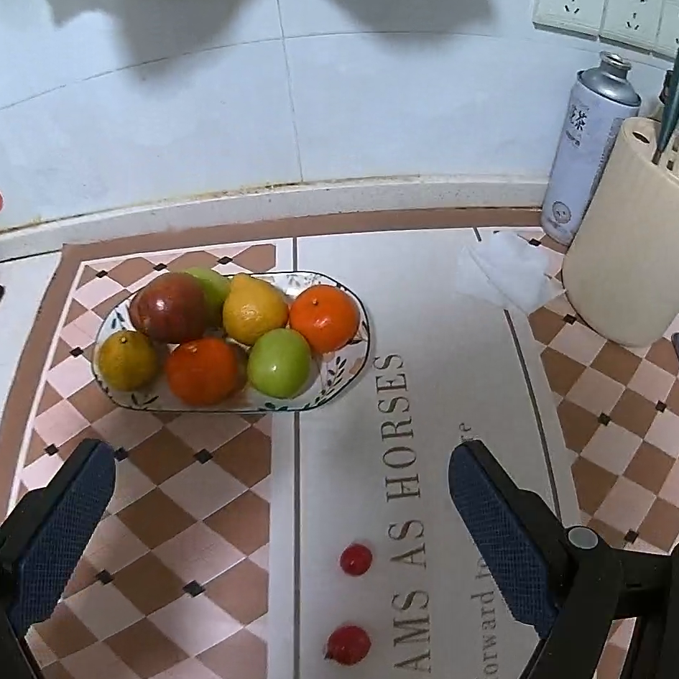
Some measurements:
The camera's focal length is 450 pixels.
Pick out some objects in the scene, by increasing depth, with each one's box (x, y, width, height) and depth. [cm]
small red fruit: [325, 624, 46, 42], 25.5 cm
small red fruit: [339, 542, 34, 34], 29.7 cm
green apple: [247, 328, 65, 71], 36.7 cm
dark red apple: [129, 272, 81, 71], 37.1 cm
yellow lemon: [223, 274, 66, 72], 40.0 cm
oval fruit plate: [93, 272, 278, 141], 40.8 cm
green apple: [185, 267, 46, 57], 42.9 cm

